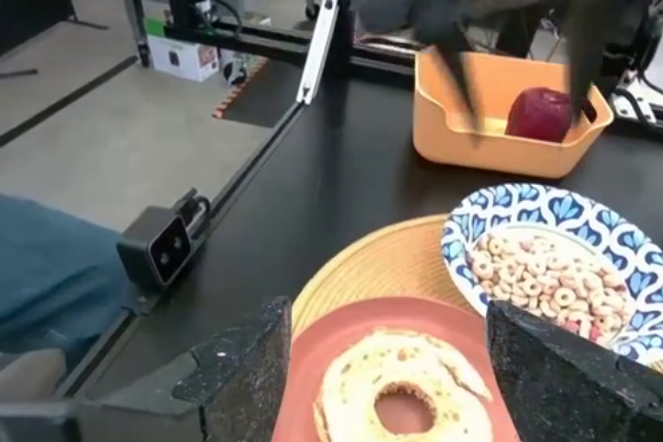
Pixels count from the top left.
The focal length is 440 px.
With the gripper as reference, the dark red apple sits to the right.
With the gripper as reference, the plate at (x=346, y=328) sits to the left.
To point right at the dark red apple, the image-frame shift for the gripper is up.
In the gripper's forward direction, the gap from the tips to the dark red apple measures 376 mm.
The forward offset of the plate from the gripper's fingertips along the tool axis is 172 mm.
